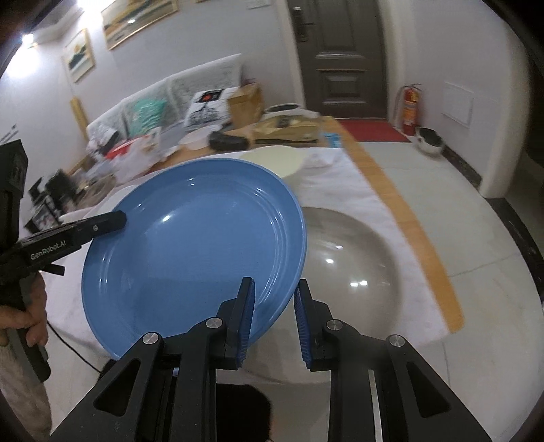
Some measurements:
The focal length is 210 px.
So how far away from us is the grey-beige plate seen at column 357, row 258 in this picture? 20 cm.
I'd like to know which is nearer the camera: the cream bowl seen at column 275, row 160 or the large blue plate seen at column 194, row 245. The large blue plate.
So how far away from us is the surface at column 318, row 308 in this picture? 9 cm.
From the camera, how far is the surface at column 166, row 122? 134 cm.
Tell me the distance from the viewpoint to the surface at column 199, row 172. 19 cm.
